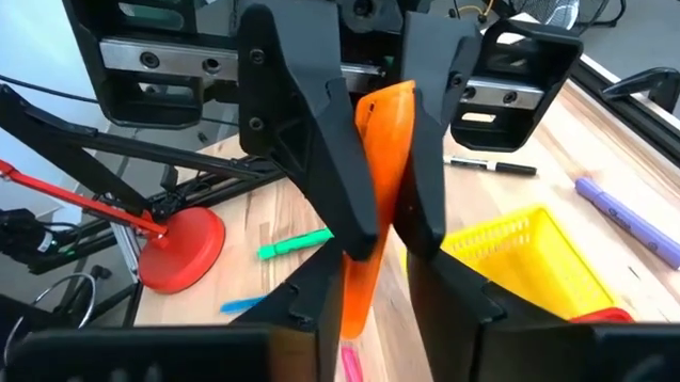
Measure the point at (233, 336) to the point at (190, 175), straight line. I need it in metres. -> approximately 0.706 metres
I'd like the distance from the camera to the point at (443, 86). I need it in metres. -> approximately 0.110 metres
Say how far the point at (418, 48) is from the point at (443, 86). I need it in metres. -> approximately 0.015 metres
Along the viewing direction, how far away is the point at (413, 248)? I need it in metres. -> approximately 0.084 metres
dist the point at (293, 265) to the point at (321, 335)? I need it in metres. -> approximately 0.419 metres
Along the viewing direction, how far away is the point at (321, 335)? I need it in metres. -> approximately 0.063 metres
The point at (293, 265) further away than the point at (233, 336)? True or false? -> true
What's the depth to the point at (190, 175)? I need it in metres. -> approximately 0.680 metres
